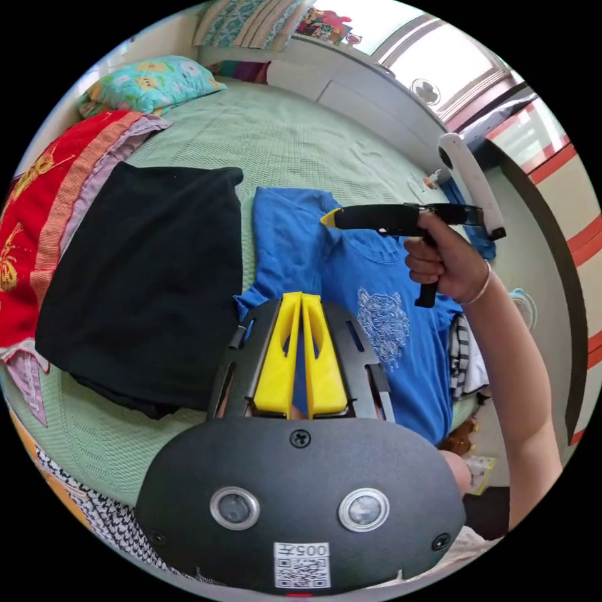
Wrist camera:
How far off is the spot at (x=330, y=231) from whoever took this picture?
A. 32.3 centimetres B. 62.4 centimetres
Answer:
A.
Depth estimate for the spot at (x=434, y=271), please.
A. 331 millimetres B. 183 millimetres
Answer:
B.
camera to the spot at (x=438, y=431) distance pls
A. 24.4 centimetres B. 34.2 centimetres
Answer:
B.
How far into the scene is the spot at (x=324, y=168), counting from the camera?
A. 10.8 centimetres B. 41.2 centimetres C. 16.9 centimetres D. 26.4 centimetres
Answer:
B.
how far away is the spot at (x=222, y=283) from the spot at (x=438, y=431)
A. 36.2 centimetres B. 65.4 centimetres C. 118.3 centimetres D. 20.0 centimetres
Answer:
B.
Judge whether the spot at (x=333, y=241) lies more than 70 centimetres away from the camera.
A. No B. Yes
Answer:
A.
